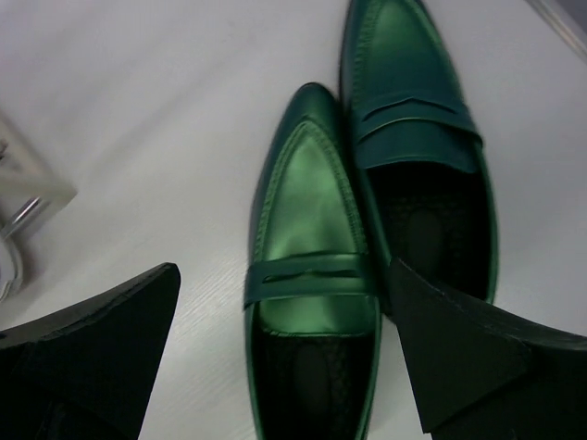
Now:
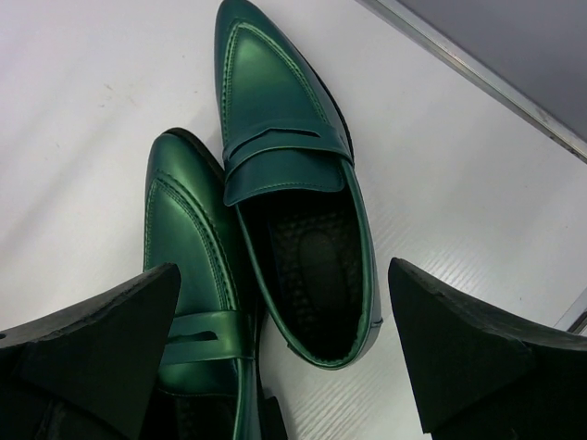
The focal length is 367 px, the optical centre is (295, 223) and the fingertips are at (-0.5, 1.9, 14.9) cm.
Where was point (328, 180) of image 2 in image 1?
[462, 160]
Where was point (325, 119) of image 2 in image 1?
[460, 97]
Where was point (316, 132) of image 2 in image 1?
[453, 108]
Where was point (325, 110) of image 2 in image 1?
[460, 88]
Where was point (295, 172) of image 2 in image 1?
[434, 146]
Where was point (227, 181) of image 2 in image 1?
[358, 143]
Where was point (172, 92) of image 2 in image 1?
[293, 42]
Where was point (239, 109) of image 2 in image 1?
[375, 74]
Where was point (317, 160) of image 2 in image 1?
[453, 138]
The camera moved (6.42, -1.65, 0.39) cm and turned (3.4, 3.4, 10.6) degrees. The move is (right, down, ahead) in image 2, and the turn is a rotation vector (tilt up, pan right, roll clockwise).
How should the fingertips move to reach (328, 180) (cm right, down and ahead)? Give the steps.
Match in image 1: (462, 160)
Lens distortion: small
With the camera's turn undone = (462, 160) rotated by (-3.4, -3.4, -10.6) degrees = (423, 157)
Shift in x = 423 - 328 = 95 px
Pixels from centre = 423 - 295 = 128 px
Depth = (focal length * move right - pixels from centre * move ahead) / shift = (367 * 6.42 - 128 * 0.39) / 95 = (2356.14 - 49.92) / 95 = 2306.22 / 95 = 24.3 cm
Right of the camera = (x - centre x) * depth / focal length = (328 - 295) * 24.3 / 367 = 2.2 cm
Down from the camera = (y - centre y) * depth / focal length = (180 - 223) * 24.3 / 367 = -2.8 cm
Offset = (right, down, depth) - fingertips = (2.2, -2.8, 24.3) - (-0.5, 1.9, 14.9) = (2.7, -4.7, 9.4) cm
If I closed now, would that point be between the fingertips? no
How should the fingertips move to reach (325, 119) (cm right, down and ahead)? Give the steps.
Match in image 1: (460, 97)
Lens distortion: small
With the camera's turn undone = (460, 97) rotated by (-3.4, -3.4, -10.6) degrees = (409, 98)
Shift in x = 409 - 325 = 84 px
Pixels from centre = 409 - 295 = 114 px
Depth = (focal length * move right - pixels from centre * move ahead) / shift = (367 * 6.42 - 114 * 0.39) / 84 = (2356.14 - 44.46) / 84 = 2311.68 / 84 = 27.5 cm
Right of the camera = (x - centre x) * depth / focal length = (325 - 295) * 27.5 / 367 = 2.2 cm
Down from the camera = (y - centre y) * depth / focal length = (119 - 223) * 27.5 / 367 = -7.8 cm
Offset = (right, down, depth) - fingertips = (2.2, -7.8, 27.5) - (-0.5, 1.9, 14.9) = (2.7, -9.7, 12.6) cm
If I closed now, would that point be between the fingertips? no
